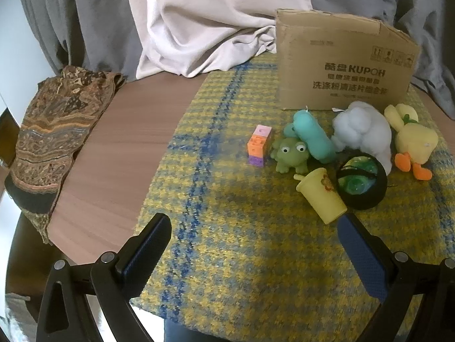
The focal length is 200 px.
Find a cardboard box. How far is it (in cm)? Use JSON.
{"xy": [335, 59], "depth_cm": 25.4}
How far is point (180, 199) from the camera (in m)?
0.252
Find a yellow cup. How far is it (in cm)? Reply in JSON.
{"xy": [315, 186], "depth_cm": 21.0}
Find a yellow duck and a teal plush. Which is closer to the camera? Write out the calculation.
Yellow duck: pixel (416, 141), depth ≈ 21.1 cm
Teal plush: pixel (305, 127), depth ≈ 23.3 cm
Comparison: 21.1 < 23.3
Answer: yellow duck
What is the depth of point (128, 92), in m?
0.489
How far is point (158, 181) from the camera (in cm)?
27.3
